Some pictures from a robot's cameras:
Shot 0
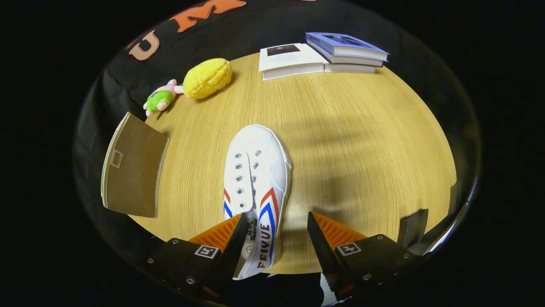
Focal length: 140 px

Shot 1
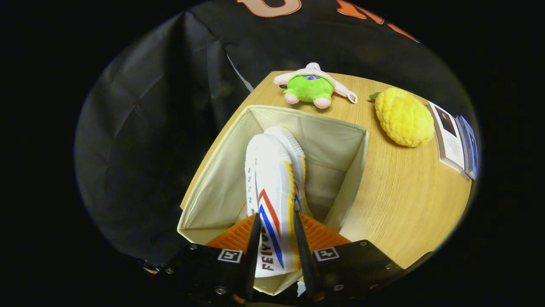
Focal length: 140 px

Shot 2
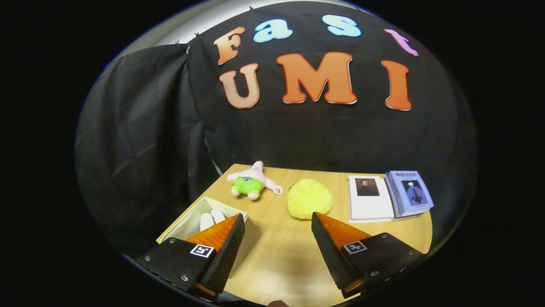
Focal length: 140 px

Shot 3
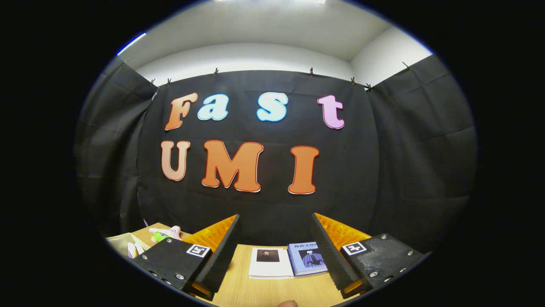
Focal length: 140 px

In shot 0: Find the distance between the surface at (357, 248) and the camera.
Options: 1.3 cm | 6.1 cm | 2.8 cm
6.1 cm
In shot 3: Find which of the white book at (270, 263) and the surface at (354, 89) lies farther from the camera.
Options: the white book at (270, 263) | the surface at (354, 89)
the surface at (354, 89)
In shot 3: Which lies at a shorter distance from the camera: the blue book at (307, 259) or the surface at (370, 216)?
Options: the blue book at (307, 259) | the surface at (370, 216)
the blue book at (307, 259)
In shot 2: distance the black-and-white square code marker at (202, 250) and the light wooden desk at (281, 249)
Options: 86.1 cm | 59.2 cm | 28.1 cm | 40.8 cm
40.8 cm
